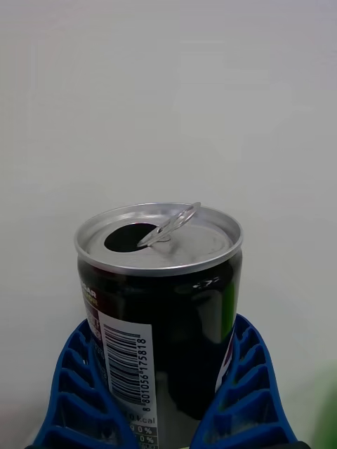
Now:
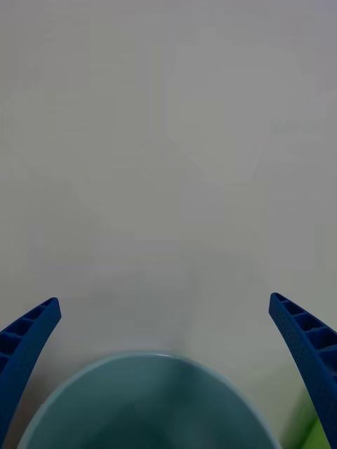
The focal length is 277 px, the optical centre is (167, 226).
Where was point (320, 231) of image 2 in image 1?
[323, 247]
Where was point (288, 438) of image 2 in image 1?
out of view
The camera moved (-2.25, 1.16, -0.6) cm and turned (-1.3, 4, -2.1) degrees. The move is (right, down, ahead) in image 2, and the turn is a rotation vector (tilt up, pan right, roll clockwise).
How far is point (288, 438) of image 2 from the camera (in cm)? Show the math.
Match in image 1: out of view, so can't triangulate
Estimated depth ≈ 36.7 cm
